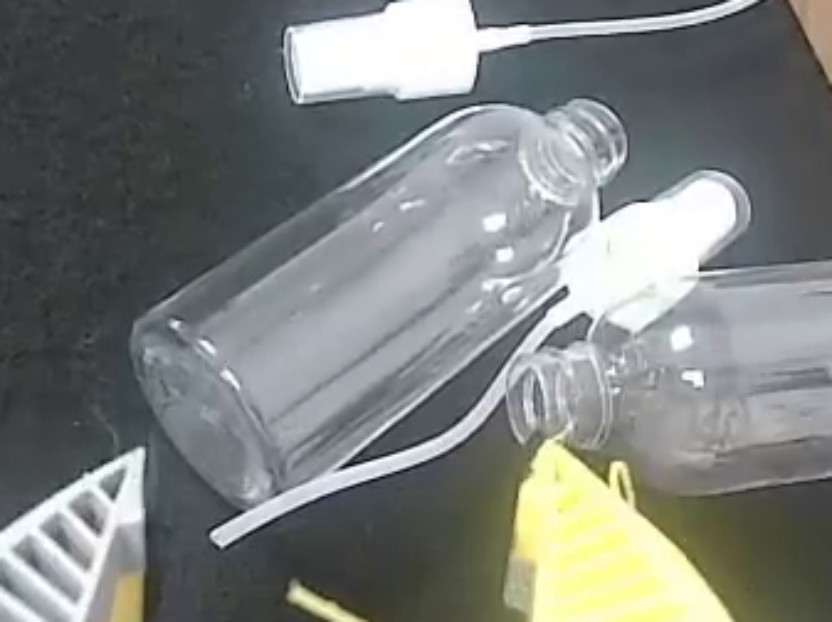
| lens-to-side bottle seen at (830, 369) distance | 198 millimetres |
| the slanted bottle seen at (361, 294) est. width | 40 millimetres |
| approx. length of the slanted bottle seen at (361, 294) | 111 millimetres |
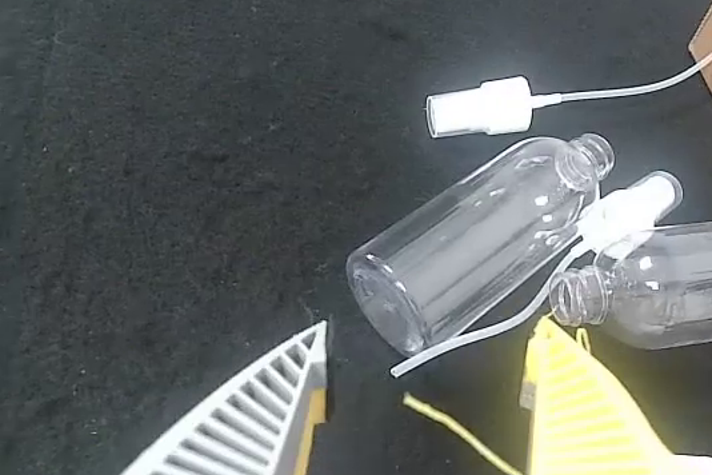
| lens-to-uncapped bottle seen at (476, 243) distance | 194 millimetres |
| the uncapped bottle seen at (476, 243) est. width | 41 millimetres |
| approx. length of the uncapped bottle seen at (476, 243) | 111 millimetres |
